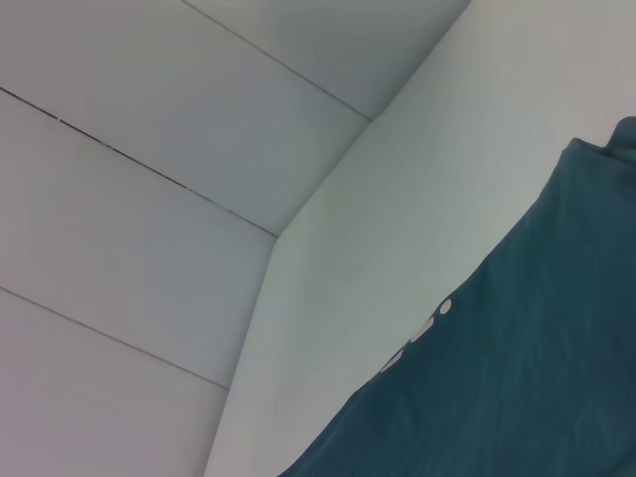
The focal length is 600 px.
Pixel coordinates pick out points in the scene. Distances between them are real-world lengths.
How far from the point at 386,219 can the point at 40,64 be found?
0.745m

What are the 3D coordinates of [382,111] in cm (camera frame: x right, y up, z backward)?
(10.4, 23.2, -108.4)

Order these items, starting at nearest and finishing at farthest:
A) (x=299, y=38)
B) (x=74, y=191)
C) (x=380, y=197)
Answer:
(x=380, y=197), (x=299, y=38), (x=74, y=191)

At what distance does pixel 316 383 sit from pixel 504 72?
42.1 centimetres

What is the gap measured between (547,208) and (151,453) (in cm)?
78.1

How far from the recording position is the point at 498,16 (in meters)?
0.777

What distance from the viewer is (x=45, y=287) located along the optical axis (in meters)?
1.045

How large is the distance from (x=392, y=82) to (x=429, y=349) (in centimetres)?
63.0

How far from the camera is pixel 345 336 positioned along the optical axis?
0.721m

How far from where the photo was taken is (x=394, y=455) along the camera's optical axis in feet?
1.642

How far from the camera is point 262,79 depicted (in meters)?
1.076

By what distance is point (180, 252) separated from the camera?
1218 millimetres

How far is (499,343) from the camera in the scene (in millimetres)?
445

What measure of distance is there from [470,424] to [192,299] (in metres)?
0.831

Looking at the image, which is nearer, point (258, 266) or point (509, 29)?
point (509, 29)

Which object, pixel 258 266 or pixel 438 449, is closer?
pixel 438 449

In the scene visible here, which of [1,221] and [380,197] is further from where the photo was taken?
[1,221]

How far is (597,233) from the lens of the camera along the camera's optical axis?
404 millimetres

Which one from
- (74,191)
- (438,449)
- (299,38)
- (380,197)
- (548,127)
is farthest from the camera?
(74,191)

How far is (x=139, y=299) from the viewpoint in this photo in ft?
3.683

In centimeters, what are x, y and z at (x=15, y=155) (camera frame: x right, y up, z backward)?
(-57.8, 15.9, -113.8)

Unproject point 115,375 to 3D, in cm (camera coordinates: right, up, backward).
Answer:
(-35.4, -22.9, -102.9)

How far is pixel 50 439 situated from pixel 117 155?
1.874ft
